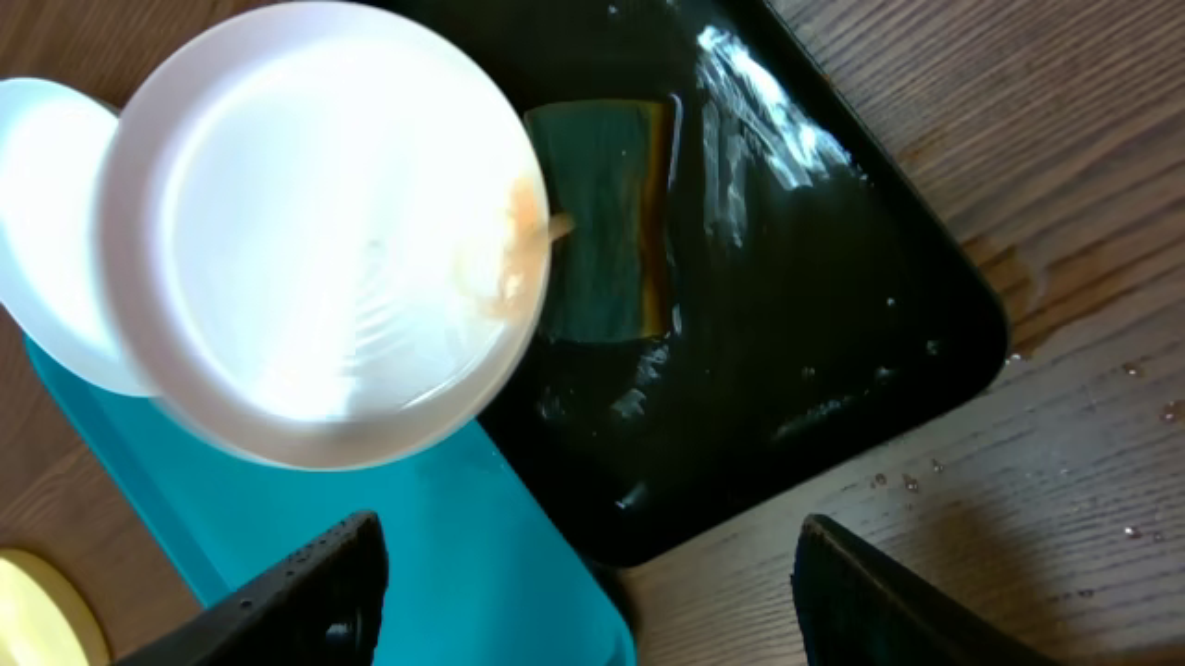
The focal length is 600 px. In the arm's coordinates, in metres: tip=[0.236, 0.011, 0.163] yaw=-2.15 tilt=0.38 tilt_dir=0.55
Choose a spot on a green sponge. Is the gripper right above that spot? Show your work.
Green sponge: at (602, 222)
Going straight down, the gripper lands at: (728, 313)
Error right in the picture ≈ -0.048 m
Error up in the picture ≈ 0.037 m
Picture right, in the arm's axes = (cos(yaw), sin(yaw)) = (cos(-2.15), sin(-2.15)) = (-0.547, -0.837)
Picture up, in the arm's axes = (-sin(yaw), cos(yaw)) = (0.837, -0.547)
Move = error right × picture right + error up × picture up = -0.048 × (-0.547, -0.837) + 0.037 × (0.837, -0.547) = (0.057, 0.020) m
Goal = tip + move = (0.236, 0.011) + (0.057, 0.020) = (0.293, 0.031) m
Distance to move = √(0.057² + 0.020²) = 0.060 m
Lined up (within 0.02 m)? 0.060 ≥ 0.02, so no
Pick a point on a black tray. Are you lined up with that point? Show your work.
Black tray: at (797, 315)
Going straight down, the gripper lands at: (728, 313)
Error right in the picture ≈ 0.026 m
Error up in the picture ≈ 0.002 m
Picture right, in the arm's axes = (cos(yaw), sin(yaw)) = (cos(-2.15), sin(-2.15)) = (-0.547, -0.837)
Picture up, in the arm's axes = (-sin(yaw), cos(yaw)) = (0.837, -0.547)
Move = error right × picture right + error up × picture up = 0.026 × (-0.547, -0.837) + 0.002 × (0.837, -0.547) = (-0.013, -0.023) m
Goal = tip + move = (0.236, 0.011) + (-0.013, -0.023) = (0.223, -0.012) m
Distance to move = √((-0.013)² + (-0.023)²) = 0.026 m
Lined up (within 0.02 m)? 0.026 ≥ 0.02, so no
